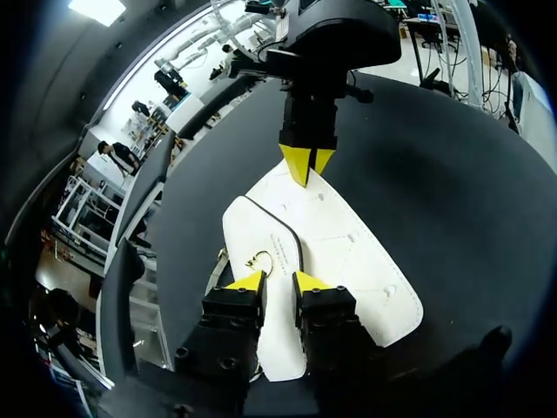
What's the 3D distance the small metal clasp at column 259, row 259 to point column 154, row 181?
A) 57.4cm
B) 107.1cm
B)

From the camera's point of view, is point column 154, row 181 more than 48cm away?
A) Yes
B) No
A)

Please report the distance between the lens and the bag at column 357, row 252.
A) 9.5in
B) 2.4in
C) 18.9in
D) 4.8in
D)

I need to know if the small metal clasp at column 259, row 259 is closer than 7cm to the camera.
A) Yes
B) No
B)

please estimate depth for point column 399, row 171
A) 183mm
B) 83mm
A)

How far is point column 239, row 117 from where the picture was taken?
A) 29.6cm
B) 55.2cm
B)

